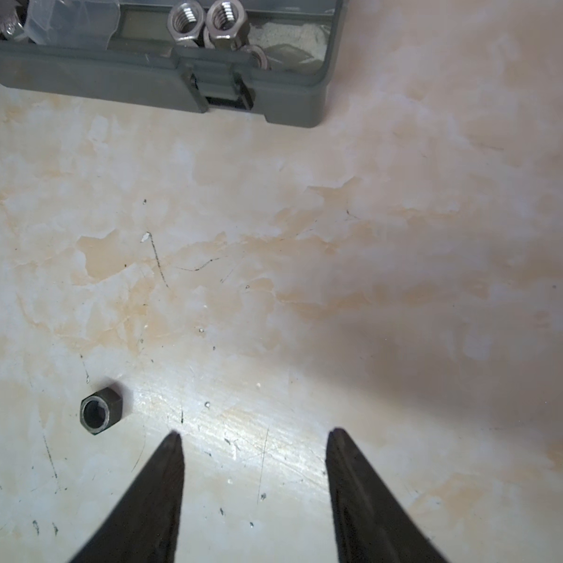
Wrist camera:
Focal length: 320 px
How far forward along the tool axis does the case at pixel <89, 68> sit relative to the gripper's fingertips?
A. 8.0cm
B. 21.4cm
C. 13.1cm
C
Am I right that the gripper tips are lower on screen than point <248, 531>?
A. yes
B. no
B
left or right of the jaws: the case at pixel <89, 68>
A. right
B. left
B
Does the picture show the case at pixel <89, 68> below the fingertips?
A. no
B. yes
A
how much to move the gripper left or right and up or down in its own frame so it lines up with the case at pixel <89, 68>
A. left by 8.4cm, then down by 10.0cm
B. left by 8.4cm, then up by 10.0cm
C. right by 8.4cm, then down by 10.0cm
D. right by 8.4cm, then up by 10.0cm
B
